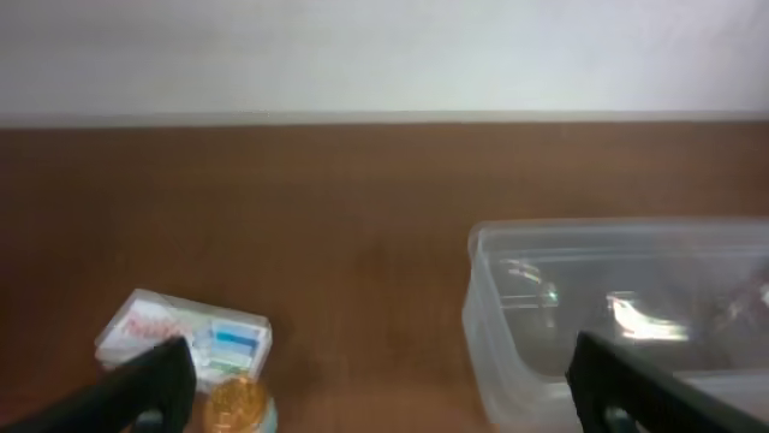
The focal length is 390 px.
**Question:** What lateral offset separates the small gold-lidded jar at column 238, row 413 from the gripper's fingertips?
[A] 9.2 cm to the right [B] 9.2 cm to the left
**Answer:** B

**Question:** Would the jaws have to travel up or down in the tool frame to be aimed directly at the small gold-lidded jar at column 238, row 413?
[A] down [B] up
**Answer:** A

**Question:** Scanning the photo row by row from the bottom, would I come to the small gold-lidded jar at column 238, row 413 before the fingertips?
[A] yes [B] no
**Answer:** A

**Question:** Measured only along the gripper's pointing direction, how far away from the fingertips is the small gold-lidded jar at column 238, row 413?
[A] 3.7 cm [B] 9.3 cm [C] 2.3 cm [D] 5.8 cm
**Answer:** B

